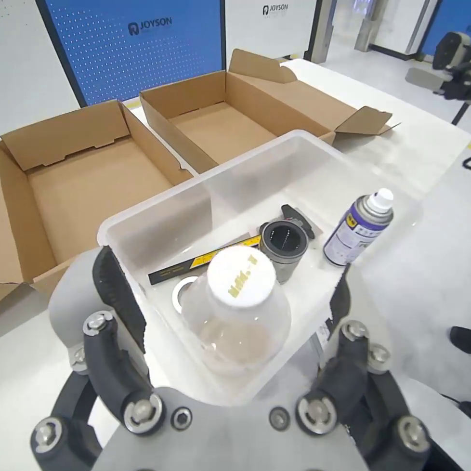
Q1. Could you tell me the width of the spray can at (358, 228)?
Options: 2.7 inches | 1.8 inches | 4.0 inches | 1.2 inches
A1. 1.8 inches

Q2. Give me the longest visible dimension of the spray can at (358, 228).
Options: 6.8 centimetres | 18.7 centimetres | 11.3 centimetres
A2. 11.3 centimetres

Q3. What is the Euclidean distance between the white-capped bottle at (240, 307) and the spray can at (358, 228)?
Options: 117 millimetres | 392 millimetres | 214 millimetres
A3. 214 millimetres

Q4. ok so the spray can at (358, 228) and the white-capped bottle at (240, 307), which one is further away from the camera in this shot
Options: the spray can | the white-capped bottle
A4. the spray can

